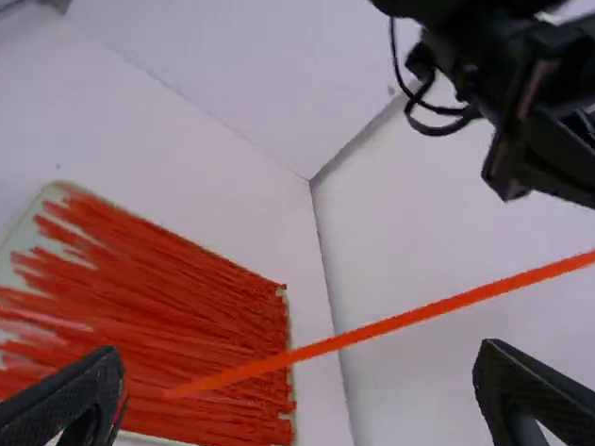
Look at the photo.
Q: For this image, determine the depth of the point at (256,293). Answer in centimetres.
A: Approximately 55.7 centimetres.
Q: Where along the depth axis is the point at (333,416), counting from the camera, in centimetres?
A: Approximately 53.0 centimetres.
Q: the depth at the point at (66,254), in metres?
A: Approximately 0.396 metres.
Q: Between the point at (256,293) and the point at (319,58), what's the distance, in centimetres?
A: Approximately 51.0 centimetres.
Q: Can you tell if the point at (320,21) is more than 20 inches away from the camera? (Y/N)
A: Y.
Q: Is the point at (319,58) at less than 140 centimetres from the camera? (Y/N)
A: Y.
